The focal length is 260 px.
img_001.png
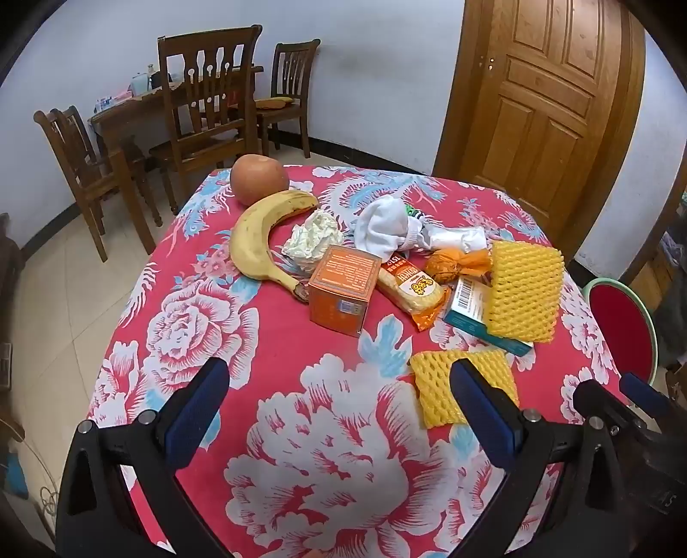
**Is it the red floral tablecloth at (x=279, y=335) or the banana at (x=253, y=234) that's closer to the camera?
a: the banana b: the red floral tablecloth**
b

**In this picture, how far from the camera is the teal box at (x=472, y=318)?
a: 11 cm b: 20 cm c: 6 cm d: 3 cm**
b

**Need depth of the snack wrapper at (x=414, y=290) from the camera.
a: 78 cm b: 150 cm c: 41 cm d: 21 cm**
d

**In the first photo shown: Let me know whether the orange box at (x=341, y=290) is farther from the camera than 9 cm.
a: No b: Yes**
b

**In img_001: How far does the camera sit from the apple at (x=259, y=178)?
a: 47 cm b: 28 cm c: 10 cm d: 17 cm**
b

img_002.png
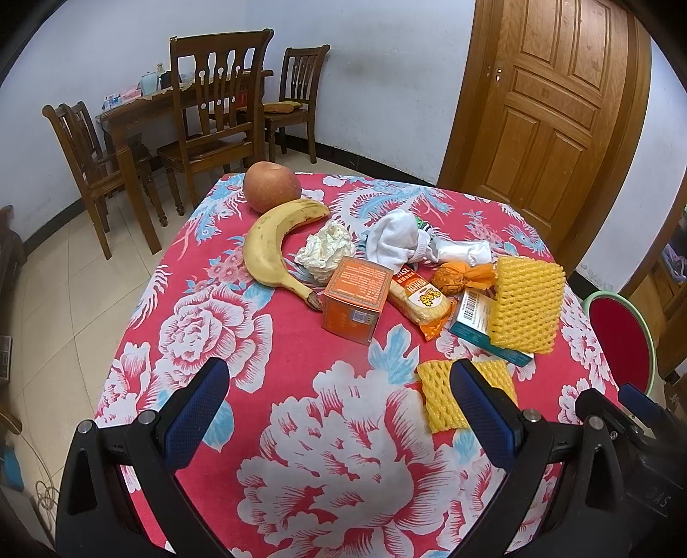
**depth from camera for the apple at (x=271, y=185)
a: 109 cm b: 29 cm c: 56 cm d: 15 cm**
b

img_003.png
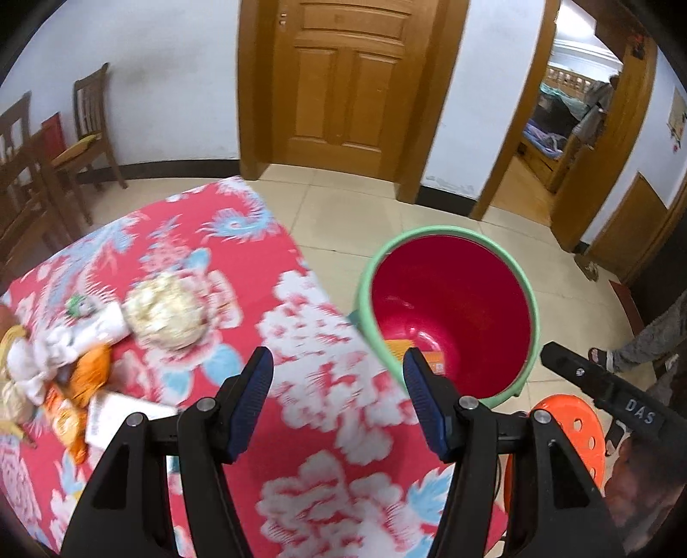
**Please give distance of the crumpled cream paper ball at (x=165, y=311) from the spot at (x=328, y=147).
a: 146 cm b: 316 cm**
a

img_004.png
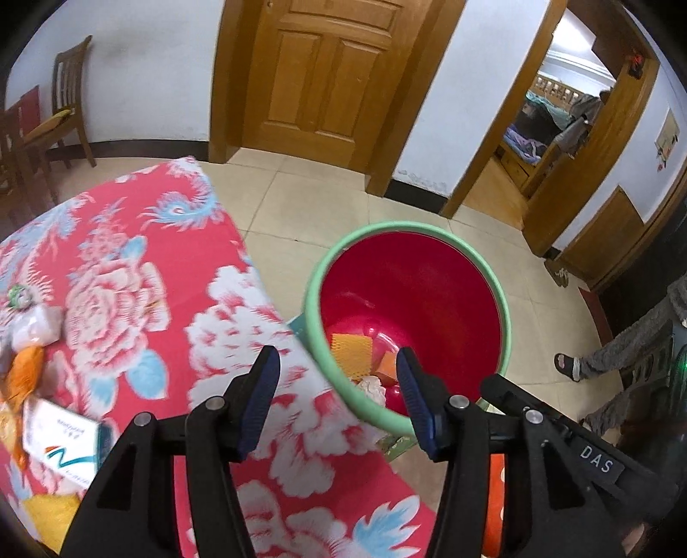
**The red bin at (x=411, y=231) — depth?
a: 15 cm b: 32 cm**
b

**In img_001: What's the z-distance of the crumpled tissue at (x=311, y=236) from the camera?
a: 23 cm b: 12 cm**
a

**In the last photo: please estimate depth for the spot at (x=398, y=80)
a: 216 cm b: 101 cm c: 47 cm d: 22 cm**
b

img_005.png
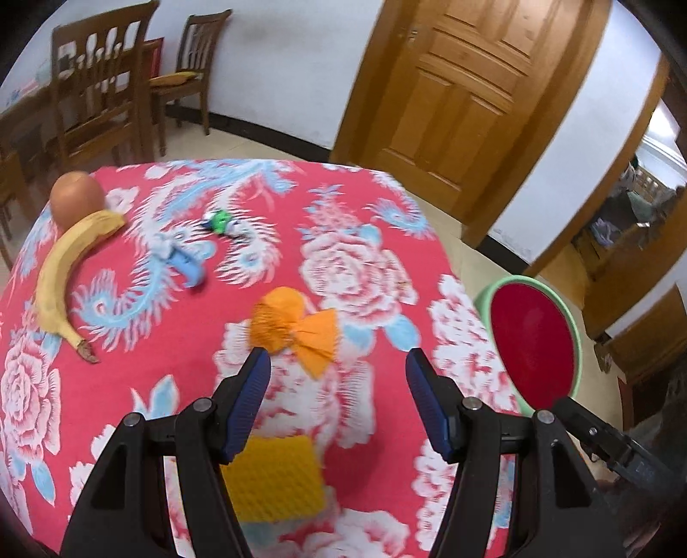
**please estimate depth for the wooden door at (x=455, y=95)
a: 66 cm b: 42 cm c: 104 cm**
c

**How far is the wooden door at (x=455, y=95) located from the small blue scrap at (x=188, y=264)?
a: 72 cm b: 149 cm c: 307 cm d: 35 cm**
b

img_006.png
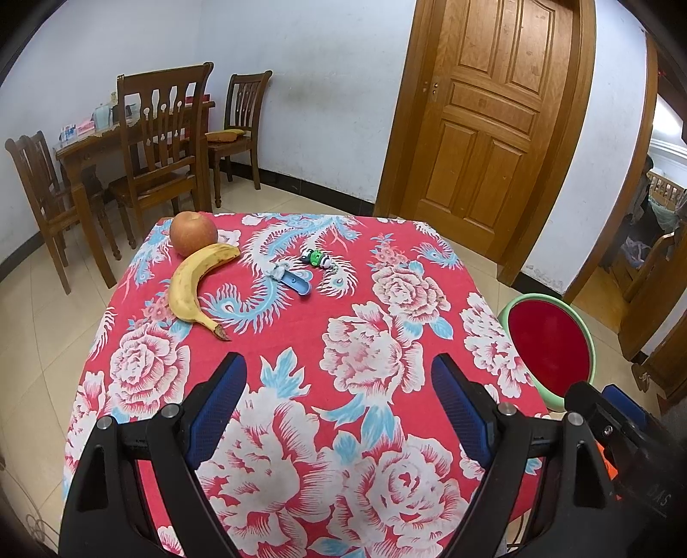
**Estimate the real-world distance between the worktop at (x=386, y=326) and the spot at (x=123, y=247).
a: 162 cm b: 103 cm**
a

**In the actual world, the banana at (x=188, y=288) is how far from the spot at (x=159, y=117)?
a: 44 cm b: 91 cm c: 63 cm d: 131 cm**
b

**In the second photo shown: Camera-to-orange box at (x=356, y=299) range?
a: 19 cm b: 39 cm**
a

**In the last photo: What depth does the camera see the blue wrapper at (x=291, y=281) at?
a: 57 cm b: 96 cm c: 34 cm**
c

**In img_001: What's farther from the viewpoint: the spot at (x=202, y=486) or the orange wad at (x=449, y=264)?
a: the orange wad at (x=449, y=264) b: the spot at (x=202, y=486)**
a

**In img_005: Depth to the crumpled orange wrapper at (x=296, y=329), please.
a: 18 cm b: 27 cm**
a

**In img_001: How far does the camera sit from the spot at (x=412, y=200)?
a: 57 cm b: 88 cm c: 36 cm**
c

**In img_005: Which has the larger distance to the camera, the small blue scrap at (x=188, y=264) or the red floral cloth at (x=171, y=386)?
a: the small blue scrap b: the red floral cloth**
a

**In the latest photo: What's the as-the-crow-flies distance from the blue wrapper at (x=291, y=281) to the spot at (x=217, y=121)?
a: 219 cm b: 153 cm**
a

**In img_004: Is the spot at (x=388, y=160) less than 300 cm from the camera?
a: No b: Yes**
b

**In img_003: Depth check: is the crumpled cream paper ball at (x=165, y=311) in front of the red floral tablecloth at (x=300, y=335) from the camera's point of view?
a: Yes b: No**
a

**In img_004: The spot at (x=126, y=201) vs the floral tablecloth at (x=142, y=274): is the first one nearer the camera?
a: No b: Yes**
a

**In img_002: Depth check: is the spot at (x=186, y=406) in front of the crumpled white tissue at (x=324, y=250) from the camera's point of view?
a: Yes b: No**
a

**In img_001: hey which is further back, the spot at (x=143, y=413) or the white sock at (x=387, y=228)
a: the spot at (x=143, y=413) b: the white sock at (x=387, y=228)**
b

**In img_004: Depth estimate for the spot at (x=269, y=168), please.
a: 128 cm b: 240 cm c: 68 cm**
a

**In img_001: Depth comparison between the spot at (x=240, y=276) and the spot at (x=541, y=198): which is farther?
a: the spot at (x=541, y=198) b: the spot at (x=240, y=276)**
a

